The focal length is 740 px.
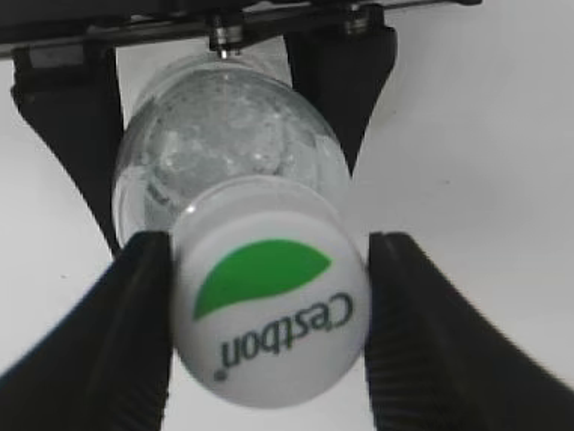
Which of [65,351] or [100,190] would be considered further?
[100,190]

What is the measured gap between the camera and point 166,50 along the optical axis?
0.882 ft

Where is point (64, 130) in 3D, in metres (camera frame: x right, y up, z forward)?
(-0.056, 0.021, 0.184)

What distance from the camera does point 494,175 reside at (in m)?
0.298

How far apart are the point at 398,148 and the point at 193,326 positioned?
19.6cm

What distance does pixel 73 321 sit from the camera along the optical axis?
0.092m

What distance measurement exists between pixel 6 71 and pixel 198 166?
14.0cm

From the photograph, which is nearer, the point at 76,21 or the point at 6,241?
the point at 76,21

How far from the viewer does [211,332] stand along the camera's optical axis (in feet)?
0.353

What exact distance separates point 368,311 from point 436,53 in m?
0.193

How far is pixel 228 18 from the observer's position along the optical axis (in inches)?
6.82

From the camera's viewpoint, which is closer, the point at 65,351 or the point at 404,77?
the point at 65,351

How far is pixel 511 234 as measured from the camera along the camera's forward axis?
303mm

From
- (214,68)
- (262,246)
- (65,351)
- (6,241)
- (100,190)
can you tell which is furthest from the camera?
(6,241)

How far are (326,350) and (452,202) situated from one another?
19.9 centimetres

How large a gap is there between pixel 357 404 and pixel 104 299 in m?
0.227

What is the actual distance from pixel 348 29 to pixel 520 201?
139 millimetres

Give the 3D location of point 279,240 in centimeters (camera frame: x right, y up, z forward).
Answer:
(-0.1, -0.4, 10.8)

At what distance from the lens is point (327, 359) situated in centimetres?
11.1

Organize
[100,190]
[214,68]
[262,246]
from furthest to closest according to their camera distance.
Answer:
[100,190] > [214,68] > [262,246]

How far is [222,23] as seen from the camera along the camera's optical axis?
17.3 centimetres

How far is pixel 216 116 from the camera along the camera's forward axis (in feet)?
0.540

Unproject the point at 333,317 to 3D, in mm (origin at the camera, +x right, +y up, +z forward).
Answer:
(7, -15, 109)
